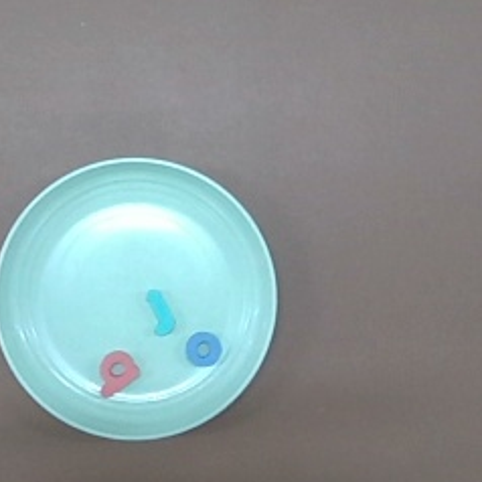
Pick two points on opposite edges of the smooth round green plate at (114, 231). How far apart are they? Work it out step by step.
True size ≈ 19.6 cm
Edges: (134, 158), (134, 438)
Size in pixels = 438 - 158 = 280 px
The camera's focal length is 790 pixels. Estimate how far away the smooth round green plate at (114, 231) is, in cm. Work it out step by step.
Distance = focal length × true size / size in pixels = 790 × 19.6 / 280 = 55.3 cm
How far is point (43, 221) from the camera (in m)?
0.560
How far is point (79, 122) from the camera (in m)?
0.568
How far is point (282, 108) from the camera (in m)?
0.570
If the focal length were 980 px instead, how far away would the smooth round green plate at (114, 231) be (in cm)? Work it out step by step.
Distance = focal length × true size / size in pixels = 980 × 19.6 / 280 = 68.6 cm
